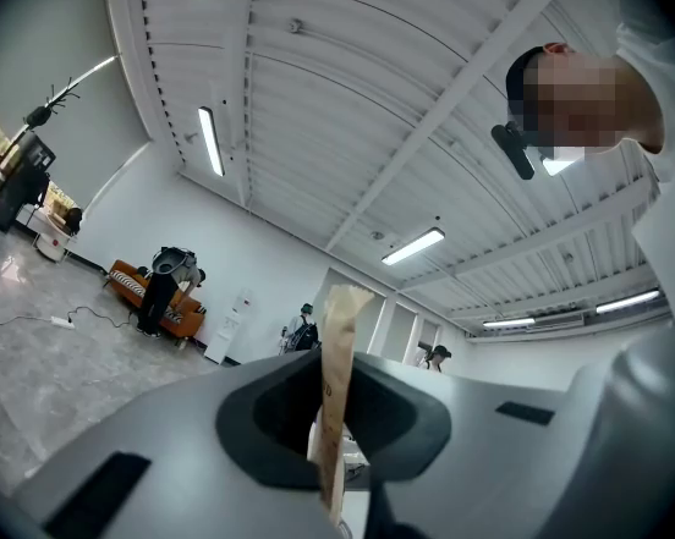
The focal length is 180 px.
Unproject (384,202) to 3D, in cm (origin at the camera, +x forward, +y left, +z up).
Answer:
(231.0, -62.4, 88.1)

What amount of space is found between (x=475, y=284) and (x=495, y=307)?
0.995 meters

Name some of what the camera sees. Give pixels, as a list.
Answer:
- pack (338,357)

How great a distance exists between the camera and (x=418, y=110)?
3.941 ft

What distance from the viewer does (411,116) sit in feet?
4.174

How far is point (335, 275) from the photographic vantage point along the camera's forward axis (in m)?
3.796

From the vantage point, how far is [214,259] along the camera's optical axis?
9.753 feet

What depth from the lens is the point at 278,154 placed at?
2.155 meters

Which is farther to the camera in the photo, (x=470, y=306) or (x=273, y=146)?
(x=470, y=306)

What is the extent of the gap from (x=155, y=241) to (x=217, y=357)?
2.496 m

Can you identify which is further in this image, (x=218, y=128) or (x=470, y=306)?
(x=470, y=306)

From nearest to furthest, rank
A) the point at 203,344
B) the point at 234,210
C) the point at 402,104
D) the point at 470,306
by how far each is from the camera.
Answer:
the point at 402,104 < the point at 203,344 < the point at 234,210 < the point at 470,306

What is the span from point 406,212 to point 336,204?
1015 millimetres

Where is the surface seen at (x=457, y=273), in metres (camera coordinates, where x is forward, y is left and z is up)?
(2.739, -1.963, -0.069)

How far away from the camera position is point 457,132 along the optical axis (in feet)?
4.025

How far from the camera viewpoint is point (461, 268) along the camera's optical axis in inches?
105.94

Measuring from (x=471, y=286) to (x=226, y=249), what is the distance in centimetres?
466.8

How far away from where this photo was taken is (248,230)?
334.4 cm
